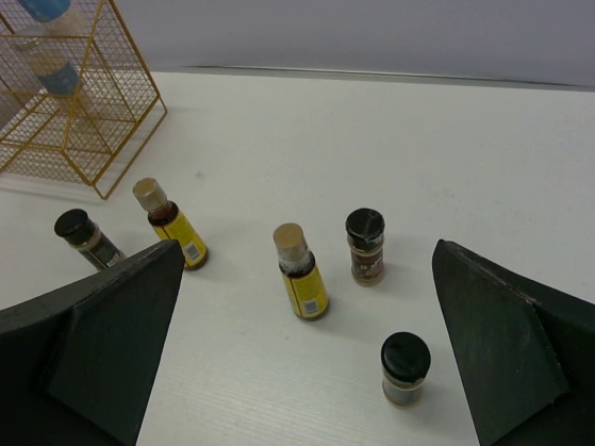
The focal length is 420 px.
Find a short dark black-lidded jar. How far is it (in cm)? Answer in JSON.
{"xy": [407, 358], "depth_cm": 34.4}
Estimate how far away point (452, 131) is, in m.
0.637
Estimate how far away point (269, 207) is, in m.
0.598
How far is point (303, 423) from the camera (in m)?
0.417
